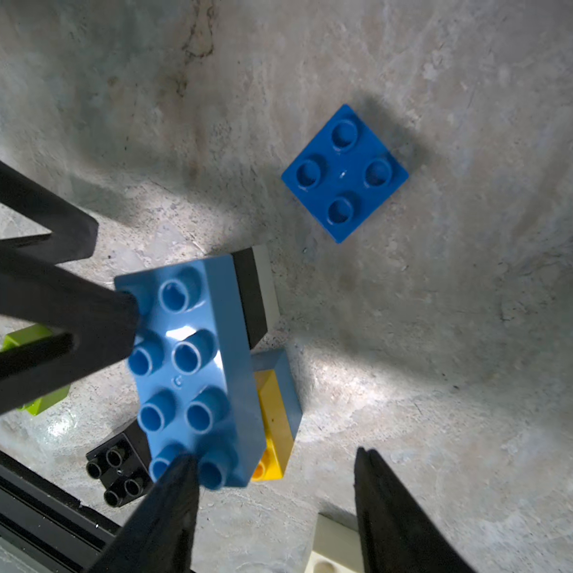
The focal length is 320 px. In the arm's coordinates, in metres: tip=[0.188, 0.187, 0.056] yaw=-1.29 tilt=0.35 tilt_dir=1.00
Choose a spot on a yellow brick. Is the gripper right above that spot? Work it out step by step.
Yellow brick: at (279, 440)
Going straight down, the gripper lands at: (297, 386)
Gap right in the image ≈ -0.003 m
Gap up in the image ≈ -0.008 m
Image right, in the arm's axes = (cos(yaw), sin(yaw)) = (cos(-1.29), sin(-1.29)) = (0.277, -0.961)
Image up, in the arm's axes = (-sin(yaw), cos(yaw)) = (0.961, 0.277)
Move = gap right × image right + gap up × image up = -0.003 × (0.277, -0.961) + (-0.008) × (0.961, 0.277) = (-0.009, 0.001) m
New position = tip + move = (0.188, 0.187) + (-0.009, 0.001) = (0.179, 0.188) m
Length of the move = √((-0.009)² + 0.001²) = 0.009 m
Lined up (within 0.02 m)? 0.009 < 0.02, so yes
